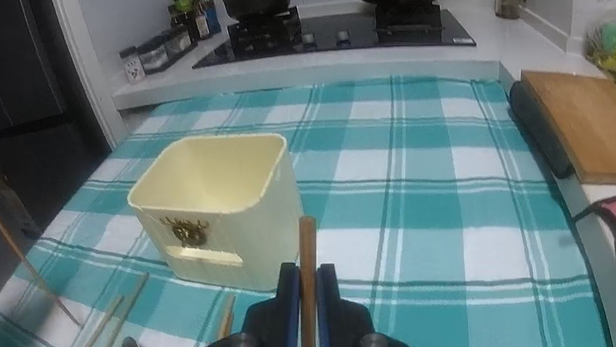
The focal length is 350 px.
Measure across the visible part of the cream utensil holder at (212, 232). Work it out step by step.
Real size ≈ 17.6 cm
Edge pixels: (214, 135), (214, 284)
Apparent size = 284 - 135 = 149 px
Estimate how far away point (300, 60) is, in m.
0.80
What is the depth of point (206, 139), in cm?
41.6
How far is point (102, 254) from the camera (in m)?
0.46
